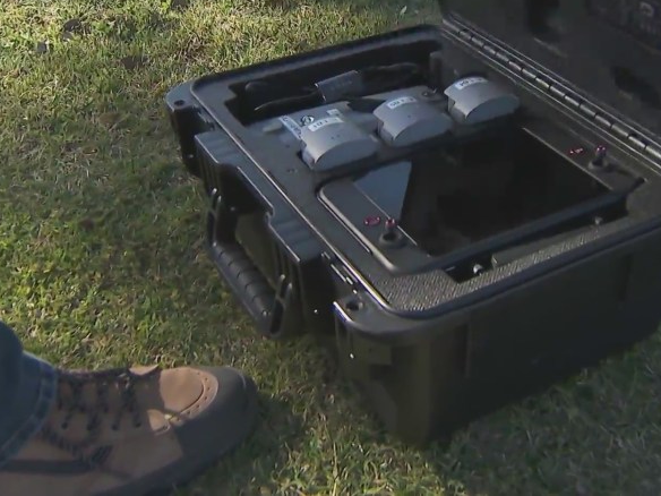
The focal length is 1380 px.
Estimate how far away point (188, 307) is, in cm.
123.2
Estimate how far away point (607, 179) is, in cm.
110.6
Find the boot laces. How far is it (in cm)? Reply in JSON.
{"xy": [93, 409], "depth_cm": 107.1}
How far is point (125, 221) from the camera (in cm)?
133.8
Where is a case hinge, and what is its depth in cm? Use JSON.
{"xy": [574, 102], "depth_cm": 117.2}
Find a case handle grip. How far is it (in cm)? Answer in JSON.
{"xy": [246, 274], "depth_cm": 115.7}
